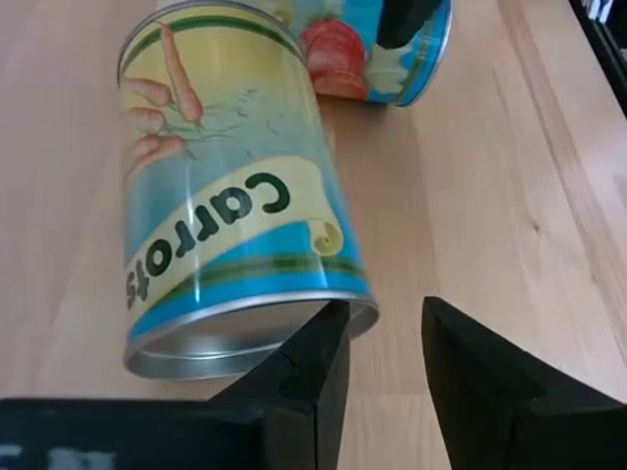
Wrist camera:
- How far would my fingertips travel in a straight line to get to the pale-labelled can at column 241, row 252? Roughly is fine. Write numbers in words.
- four centimetres
